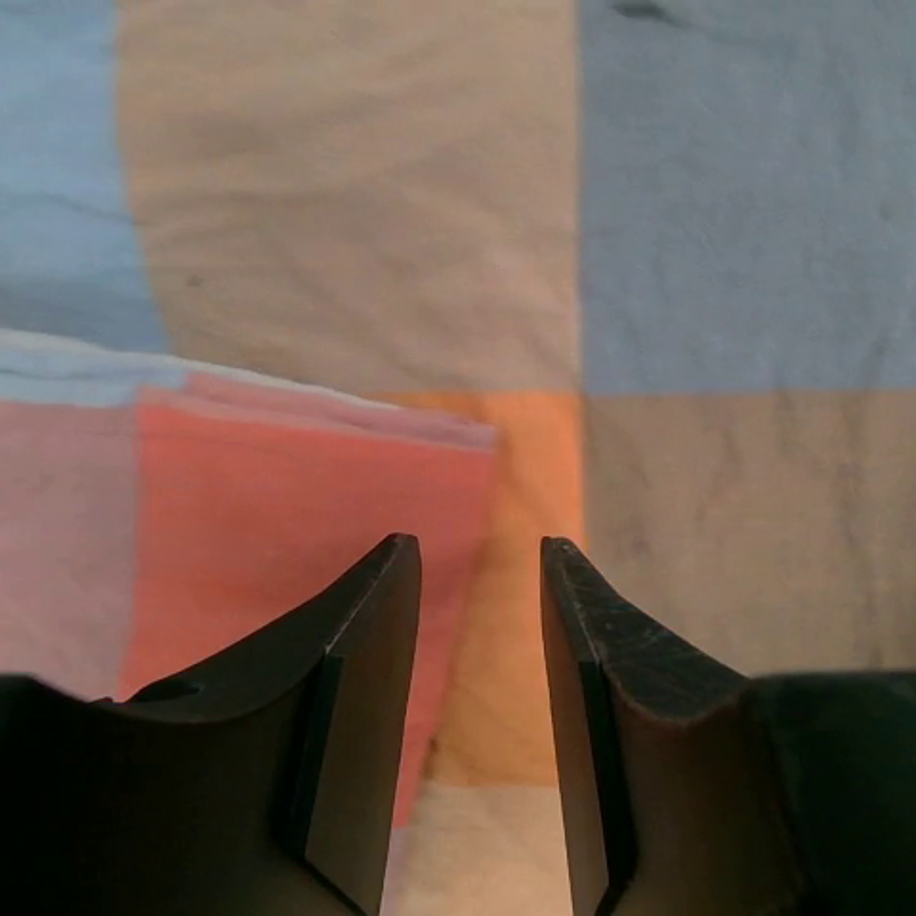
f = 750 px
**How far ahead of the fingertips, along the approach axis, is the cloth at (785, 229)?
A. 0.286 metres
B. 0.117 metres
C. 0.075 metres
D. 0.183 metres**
C

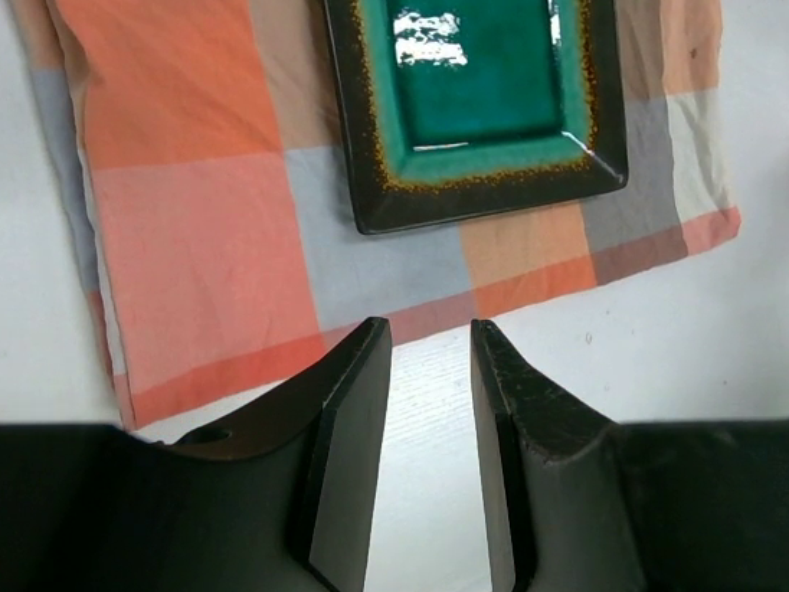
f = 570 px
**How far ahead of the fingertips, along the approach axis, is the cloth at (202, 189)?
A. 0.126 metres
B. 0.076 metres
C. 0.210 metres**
A

